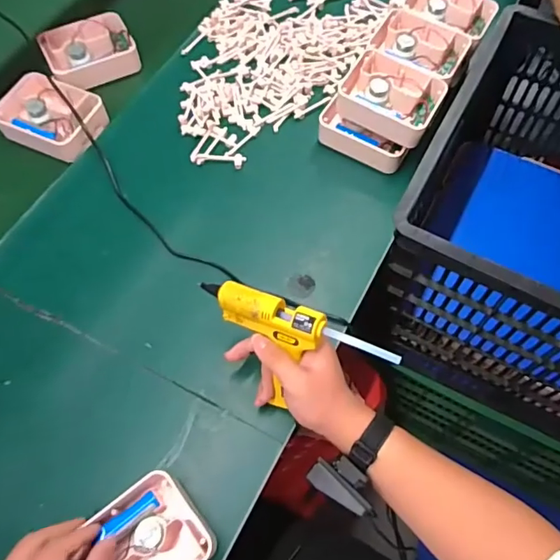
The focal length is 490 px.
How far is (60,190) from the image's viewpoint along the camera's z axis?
675mm

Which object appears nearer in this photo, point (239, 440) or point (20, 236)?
point (239, 440)

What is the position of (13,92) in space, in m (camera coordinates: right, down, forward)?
(-0.372, -0.263, 0.737)

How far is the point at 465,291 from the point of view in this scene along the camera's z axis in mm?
626

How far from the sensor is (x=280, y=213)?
692 mm

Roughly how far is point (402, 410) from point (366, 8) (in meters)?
0.83

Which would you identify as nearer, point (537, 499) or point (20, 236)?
point (20, 236)

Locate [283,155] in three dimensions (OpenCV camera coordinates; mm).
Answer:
(7, -180, 726)

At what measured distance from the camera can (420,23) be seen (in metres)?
0.72

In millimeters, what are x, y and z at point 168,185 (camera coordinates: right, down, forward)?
(-150, -128, 694)

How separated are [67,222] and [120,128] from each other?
16.5cm

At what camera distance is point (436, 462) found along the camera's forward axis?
474mm

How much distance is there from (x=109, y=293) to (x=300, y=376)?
11.18 inches

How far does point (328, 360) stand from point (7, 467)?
364 mm

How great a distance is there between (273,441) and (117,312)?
0.25 m

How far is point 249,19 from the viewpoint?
830mm

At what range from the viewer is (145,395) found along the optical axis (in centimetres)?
57.9

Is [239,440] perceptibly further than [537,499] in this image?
No

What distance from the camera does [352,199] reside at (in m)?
0.70

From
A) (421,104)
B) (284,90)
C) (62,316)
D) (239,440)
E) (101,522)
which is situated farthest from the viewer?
(284,90)

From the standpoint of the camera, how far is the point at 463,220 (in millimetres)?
864

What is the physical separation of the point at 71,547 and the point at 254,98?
2.018 ft

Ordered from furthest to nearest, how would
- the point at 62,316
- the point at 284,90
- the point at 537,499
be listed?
the point at 537,499, the point at 284,90, the point at 62,316
